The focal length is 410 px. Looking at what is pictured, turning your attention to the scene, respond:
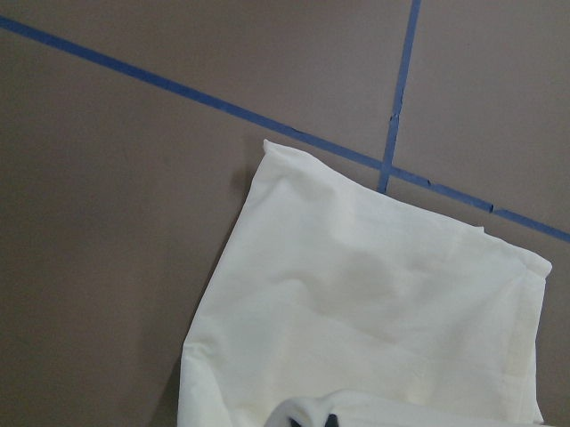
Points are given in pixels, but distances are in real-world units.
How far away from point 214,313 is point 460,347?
22.9 centimetres

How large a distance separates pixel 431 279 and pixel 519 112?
0.784ft

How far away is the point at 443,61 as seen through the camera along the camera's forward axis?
46.3cm

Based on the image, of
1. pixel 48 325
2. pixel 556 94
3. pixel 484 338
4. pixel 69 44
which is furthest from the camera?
pixel 556 94

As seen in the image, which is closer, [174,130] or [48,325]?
[48,325]

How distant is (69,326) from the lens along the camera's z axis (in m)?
0.303

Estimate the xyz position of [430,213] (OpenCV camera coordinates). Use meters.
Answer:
(0.141, -0.003, 0.404)

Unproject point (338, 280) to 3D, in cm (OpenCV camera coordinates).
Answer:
(4.7, 5.7, 36.5)

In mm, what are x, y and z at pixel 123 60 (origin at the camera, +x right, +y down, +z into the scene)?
(-142, -136, 362)

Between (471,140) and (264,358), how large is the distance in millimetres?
314

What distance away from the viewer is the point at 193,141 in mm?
362

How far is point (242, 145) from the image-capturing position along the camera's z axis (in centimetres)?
37.3

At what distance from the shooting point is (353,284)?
1.207 feet

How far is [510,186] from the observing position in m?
0.446

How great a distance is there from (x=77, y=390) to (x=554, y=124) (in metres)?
0.556

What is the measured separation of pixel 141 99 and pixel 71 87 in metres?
0.055

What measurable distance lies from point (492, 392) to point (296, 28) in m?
0.398

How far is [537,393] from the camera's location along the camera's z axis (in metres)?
0.396

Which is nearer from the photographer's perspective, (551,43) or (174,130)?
(174,130)

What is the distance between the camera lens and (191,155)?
358 millimetres

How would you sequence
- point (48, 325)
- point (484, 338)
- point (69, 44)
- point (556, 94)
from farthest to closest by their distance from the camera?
point (556, 94) → point (484, 338) → point (69, 44) → point (48, 325)

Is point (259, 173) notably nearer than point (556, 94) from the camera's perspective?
Yes

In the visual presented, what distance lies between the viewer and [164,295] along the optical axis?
326 mm
